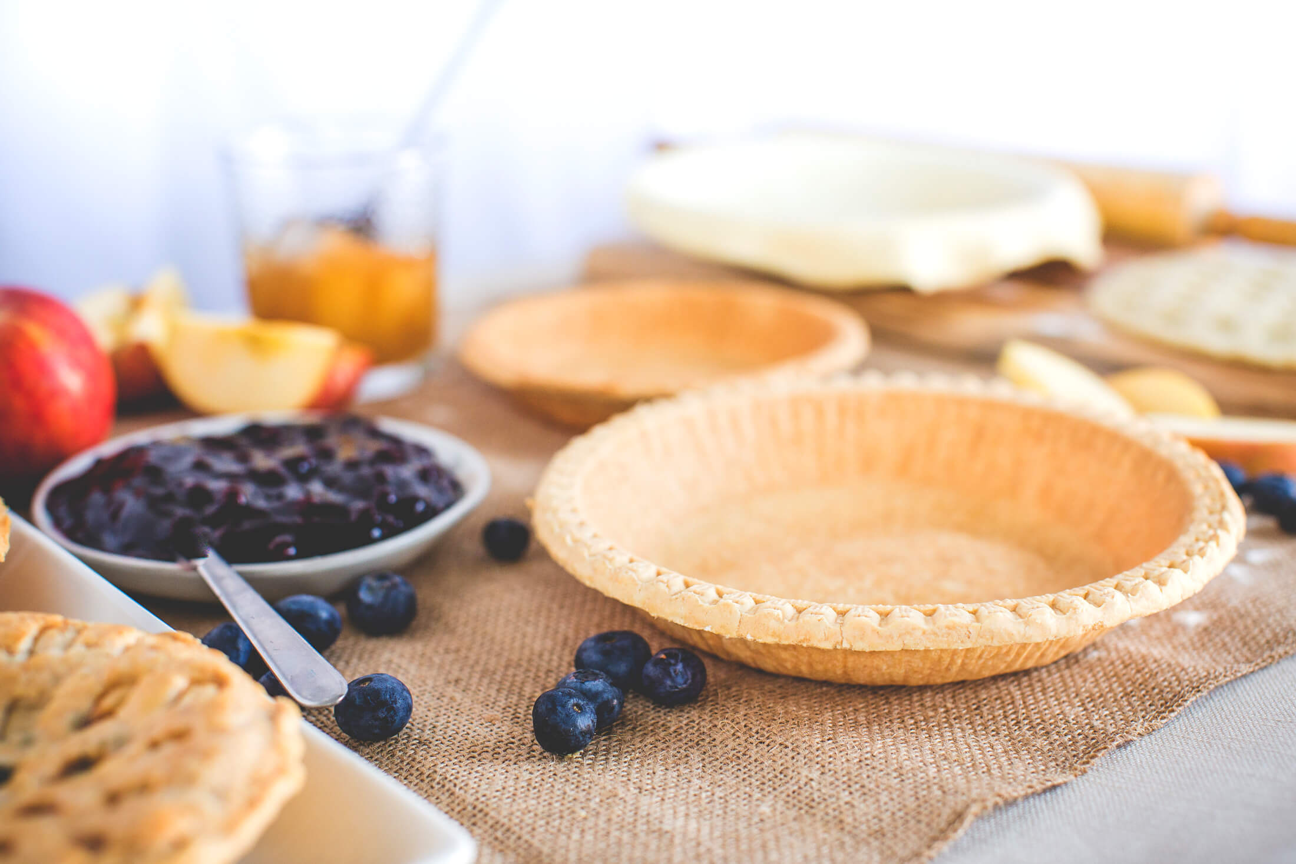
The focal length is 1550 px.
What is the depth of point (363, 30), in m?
0.750
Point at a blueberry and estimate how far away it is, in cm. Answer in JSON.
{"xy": [373, 707], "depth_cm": 36.3}
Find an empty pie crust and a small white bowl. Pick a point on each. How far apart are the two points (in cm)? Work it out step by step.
Empty pie crust: pixel (886, 523), depth ≈ 45.3 cm
Small white bowl: pixel (273, 572), depth ≈ 40.7 cm
Gap in the image plane ≈ 16.9 cm
Depth gap = 45.3 − 40.7 = 4.6 cm
Distance = √(gap in the image plane² + depth gap²) = √(16.9² + 4.6²) = 17.5 cm
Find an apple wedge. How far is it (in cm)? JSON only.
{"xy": [244, 361], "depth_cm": 55.3}
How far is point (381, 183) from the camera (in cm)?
57.6
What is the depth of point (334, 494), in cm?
43.1
